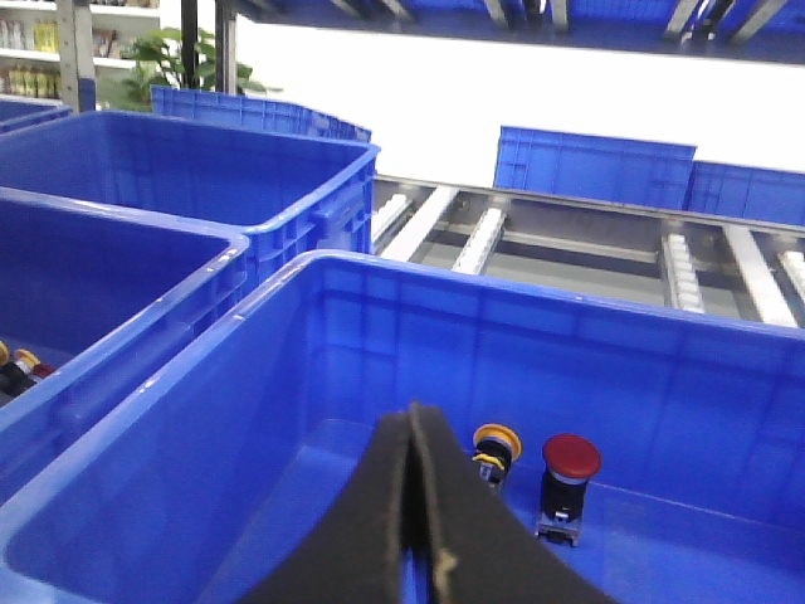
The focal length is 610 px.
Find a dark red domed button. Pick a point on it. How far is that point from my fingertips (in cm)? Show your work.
Where the fingertips would meet: pixel (410, 456), depth ≈ 11.7 cm
Dark red domed button: pixel (571, 456), depth ≈ 40.0 cm
Ahead = object depth - fingertip depth = 40.0 - 11.7 = 28.3 cm
Right of the fingertips ≈ 10.6 cm
Down from the fingertips ≈ 7.6 cm
Distance = sqrt(ahead^2 + right^2 + down^2) = sqrt(28.3^2 + 10.6^2 + 7.6^2) = 31.2 cm
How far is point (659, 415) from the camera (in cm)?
43.0
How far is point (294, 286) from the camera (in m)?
0.43
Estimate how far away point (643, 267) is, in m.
0.92
